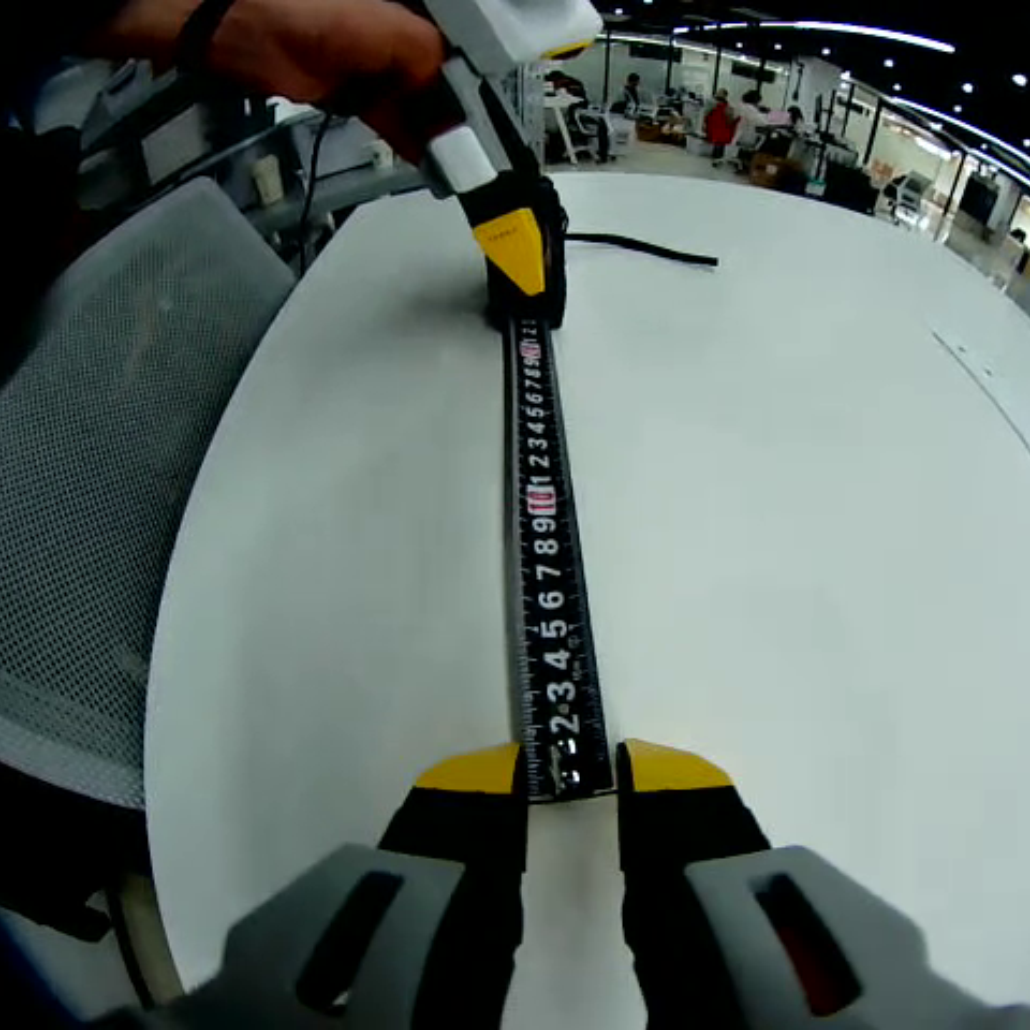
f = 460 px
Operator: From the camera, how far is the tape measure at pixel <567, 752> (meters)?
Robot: 0.114
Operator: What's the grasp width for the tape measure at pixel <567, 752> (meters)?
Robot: 0.024
